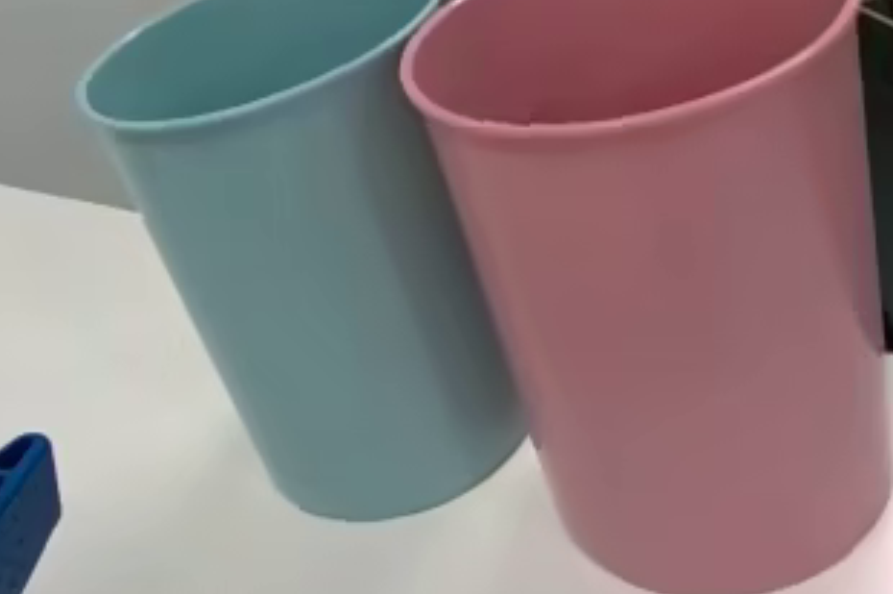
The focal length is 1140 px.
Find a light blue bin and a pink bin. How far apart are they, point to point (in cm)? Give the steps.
Light blue bin: at (280, 162), depth ≈ 42.8 cm
Pink bin: at (669, 206), depth ≈ 34.6 cm
Gap across the image ≈ 13.3 cm
Depth gap = 42.8 - 34.6 = 8.2 cm
Distance = sqrt(gap across the image^2 + depth gap^2) = sqrt(13.3^2 + 8.2^2) = 15.6 cm
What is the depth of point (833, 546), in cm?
43.8
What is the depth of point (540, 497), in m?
0.511
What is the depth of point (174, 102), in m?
0.540
